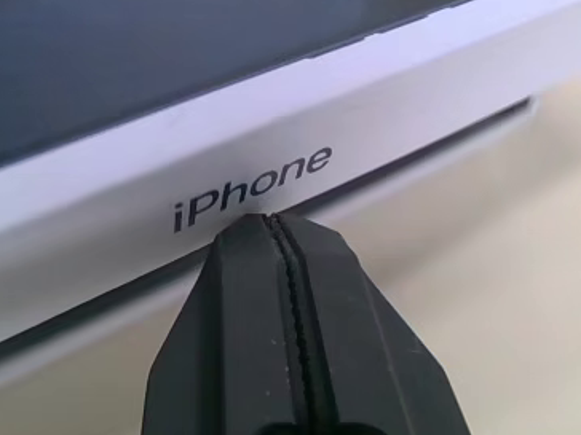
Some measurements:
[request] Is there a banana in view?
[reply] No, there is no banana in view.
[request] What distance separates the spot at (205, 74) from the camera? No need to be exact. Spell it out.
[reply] Nine centimetres
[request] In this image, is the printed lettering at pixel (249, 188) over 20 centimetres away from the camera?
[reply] No
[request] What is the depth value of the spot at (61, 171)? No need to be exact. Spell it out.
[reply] Seven centimetres
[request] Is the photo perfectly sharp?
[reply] No, it looks somewhat soft and slightly blurry.
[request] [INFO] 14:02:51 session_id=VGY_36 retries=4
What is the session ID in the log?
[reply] The session ID is VGY_36.
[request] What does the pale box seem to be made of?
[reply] It seems to be made of cardboard.
